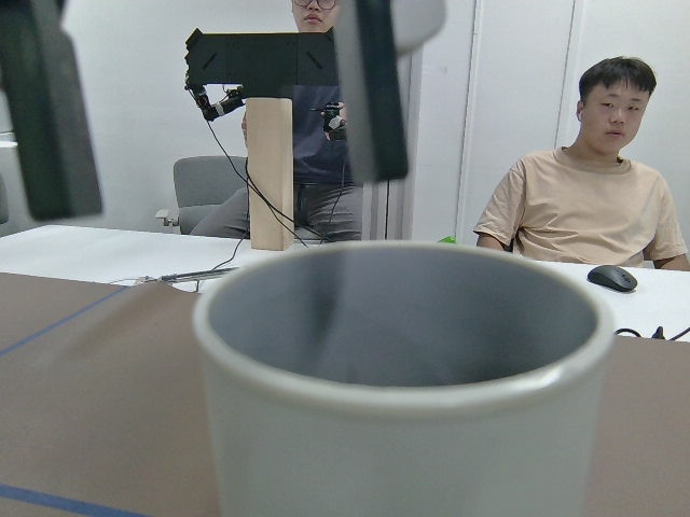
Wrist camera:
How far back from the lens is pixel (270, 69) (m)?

1.22 metres

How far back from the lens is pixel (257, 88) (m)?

1.24 metres

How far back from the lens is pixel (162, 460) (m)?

0.39 metres

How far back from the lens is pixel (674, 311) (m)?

0.98 metres

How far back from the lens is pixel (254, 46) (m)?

1.21 metres

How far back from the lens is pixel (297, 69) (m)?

1.21 metres

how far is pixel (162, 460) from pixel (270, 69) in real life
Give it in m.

1.04 metres

